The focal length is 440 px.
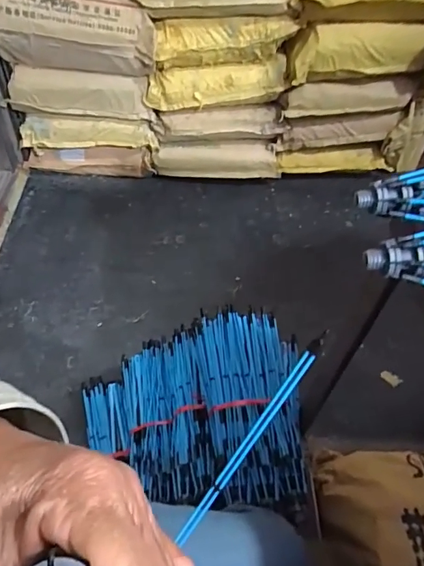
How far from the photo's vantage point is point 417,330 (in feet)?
3.501

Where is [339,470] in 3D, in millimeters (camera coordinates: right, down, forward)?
(225, 332, 824)

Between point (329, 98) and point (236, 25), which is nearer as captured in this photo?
point (236, 25)

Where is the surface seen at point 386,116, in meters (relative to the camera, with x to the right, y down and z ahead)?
(0.521, -0.498, 1.307)

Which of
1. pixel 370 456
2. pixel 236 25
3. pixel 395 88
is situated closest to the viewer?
pixel 370 456

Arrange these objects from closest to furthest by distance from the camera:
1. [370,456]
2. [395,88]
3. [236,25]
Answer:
[370,456]
[236,25]
[395,88]

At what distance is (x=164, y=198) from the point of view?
1397 millimetres

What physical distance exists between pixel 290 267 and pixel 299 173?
0.367m

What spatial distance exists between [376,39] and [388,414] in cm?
96.0

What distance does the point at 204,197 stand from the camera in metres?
1.414

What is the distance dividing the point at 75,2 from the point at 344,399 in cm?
118.6

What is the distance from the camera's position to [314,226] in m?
1.363

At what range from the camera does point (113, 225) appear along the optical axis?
1373 millimetres

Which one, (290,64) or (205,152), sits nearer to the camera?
(290,64)

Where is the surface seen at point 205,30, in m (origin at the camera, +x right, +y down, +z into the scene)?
(-0.018, -0.688, 1.152)

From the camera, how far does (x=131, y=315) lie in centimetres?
114.0

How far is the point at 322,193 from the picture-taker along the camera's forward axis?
142.9cm

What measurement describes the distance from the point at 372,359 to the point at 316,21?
87.7 centimetres

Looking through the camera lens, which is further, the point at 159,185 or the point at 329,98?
the point at 159,185

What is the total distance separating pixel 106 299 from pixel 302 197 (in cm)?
70.7

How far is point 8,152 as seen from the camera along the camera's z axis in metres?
1.353

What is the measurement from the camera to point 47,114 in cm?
125.4

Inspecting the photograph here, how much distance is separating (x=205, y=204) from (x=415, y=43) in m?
0.730
